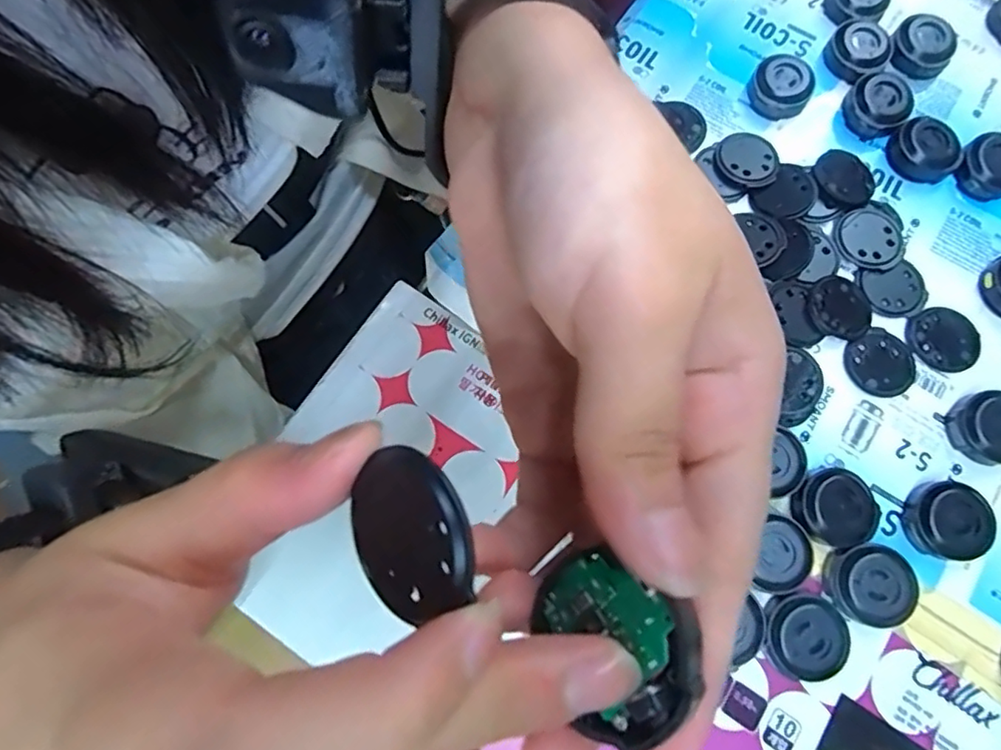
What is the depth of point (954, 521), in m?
0.22
